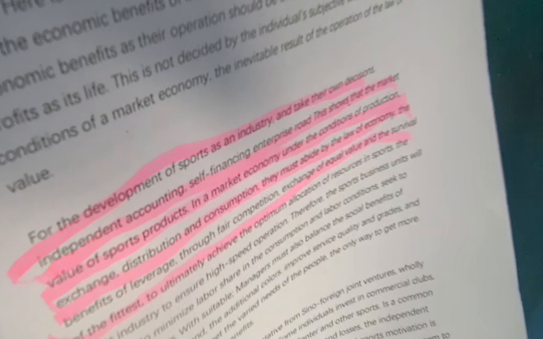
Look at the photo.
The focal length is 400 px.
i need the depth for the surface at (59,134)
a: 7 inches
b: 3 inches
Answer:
b: 3 inches
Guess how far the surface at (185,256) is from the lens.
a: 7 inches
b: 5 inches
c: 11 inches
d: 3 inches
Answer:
b: 5 inches
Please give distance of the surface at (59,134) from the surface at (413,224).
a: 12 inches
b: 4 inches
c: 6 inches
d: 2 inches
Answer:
c: 6 inches
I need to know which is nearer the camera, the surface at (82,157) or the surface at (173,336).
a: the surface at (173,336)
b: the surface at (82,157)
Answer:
b: the surface at (82,157)
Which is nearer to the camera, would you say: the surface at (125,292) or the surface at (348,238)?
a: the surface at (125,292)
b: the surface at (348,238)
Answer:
a: the surface at (125,292)
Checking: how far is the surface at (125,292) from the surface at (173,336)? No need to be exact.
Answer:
1 inch
